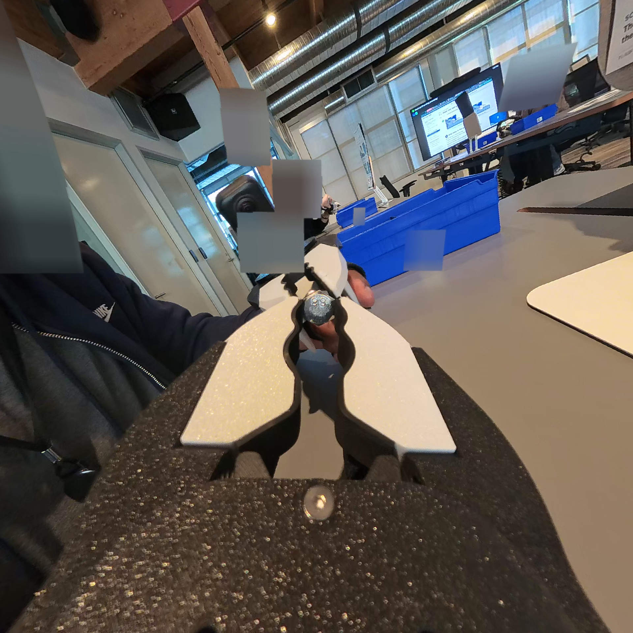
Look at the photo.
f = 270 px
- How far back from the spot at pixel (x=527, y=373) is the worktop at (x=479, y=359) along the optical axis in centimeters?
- 3.3 cm.
